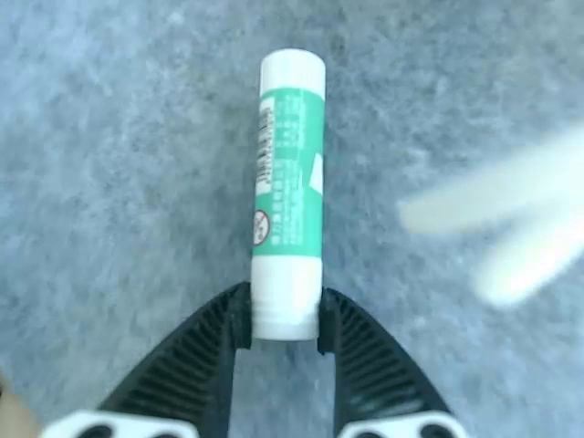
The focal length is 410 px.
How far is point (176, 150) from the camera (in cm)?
14.3
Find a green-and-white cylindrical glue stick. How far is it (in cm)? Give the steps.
Position in the image: (290, 182)
Edges: (285, 339), (290, 49)
Apparent size = √((290 - 285)² + (339 - 49)²) = 290 px
Actual size ≈ 8.1 cm
Distance from the camera = focal length · actual size / apparent size = 410 · 8.1 / 290 = 11.5 cm
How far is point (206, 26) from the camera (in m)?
0.148
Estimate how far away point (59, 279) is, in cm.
14.1
